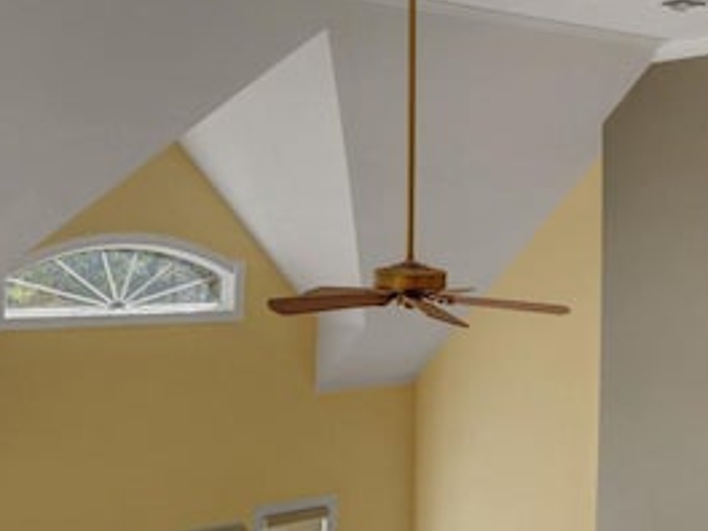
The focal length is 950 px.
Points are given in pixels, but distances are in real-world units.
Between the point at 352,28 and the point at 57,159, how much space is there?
4.21 feet

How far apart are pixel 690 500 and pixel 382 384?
7.18 ft

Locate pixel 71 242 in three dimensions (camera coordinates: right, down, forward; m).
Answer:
(-1.58, -0.12, 5.11)

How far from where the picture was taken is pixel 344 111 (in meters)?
4.10

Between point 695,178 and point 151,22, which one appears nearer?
point 151,22

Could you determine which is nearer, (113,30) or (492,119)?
(113,30)

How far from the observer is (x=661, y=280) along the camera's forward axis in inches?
205

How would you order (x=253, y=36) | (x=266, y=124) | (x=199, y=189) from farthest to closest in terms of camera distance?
1. (x=199, y=189)
2. (x=266, y=124)
3. (x=253, y=36)

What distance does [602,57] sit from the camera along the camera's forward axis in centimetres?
487

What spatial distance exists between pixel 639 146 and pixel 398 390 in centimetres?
250

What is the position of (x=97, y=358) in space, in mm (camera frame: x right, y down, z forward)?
(-1480, 537, 5346)

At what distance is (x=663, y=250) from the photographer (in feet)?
17.0

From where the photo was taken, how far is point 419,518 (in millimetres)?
7000

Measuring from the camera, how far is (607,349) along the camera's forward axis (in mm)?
5494

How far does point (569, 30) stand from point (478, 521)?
3429mm

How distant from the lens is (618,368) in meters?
5.45

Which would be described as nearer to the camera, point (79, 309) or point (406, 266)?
point (406, 266)

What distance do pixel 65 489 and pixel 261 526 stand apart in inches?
55.0

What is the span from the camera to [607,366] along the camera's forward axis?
5.50m

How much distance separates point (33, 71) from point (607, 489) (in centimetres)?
391

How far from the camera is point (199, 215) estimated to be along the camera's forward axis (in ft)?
18.4

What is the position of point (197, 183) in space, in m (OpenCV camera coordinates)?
(-0.94, -0.49, 5.57)

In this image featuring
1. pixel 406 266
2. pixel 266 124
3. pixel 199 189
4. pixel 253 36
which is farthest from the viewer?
pixel 199 189
